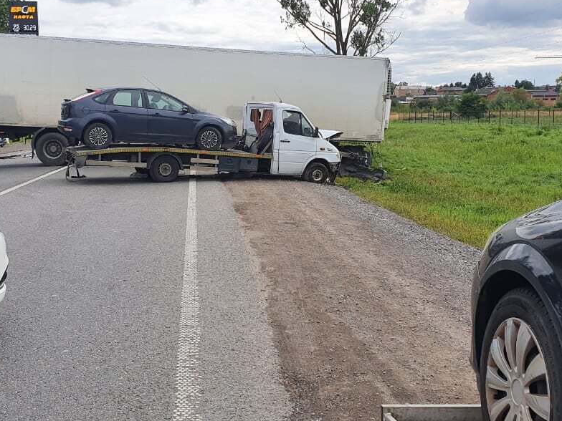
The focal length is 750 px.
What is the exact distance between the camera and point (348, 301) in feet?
22.5

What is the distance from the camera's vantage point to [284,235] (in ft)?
34.6

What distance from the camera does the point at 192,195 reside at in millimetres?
15763

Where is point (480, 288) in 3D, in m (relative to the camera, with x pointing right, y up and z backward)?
(0.94, -0.37, -3.59)

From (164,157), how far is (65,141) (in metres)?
5.88

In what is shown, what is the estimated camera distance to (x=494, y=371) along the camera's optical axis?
3333mm

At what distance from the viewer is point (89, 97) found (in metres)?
18.5

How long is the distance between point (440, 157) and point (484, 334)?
31.2 metres

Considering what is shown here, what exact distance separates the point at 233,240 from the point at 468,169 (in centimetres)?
1974

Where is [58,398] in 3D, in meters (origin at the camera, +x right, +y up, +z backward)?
(-1.31, -1.11, -4.41)

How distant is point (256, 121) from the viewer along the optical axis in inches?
773

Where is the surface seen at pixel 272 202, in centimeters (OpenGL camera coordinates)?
(-18, 16, -1470)

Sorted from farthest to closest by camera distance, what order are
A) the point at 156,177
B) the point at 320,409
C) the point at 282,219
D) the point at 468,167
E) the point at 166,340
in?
the point at 468,167 → the point at 156,177 → the point at 282,219 → the point at 166,340 → the point at 320,409

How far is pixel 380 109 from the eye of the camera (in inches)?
978

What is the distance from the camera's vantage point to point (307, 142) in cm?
1945

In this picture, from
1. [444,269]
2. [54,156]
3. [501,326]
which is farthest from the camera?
[54,156]

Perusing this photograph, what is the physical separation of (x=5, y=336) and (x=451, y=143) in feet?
120

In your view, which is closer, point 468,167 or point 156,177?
point 156,177

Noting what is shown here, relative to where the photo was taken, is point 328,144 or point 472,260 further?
point 328,144

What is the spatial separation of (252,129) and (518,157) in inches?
642

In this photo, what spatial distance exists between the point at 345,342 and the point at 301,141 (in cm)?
1405

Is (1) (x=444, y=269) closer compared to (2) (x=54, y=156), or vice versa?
(1) (x=444, y=269)

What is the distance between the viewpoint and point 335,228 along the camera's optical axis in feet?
37.5
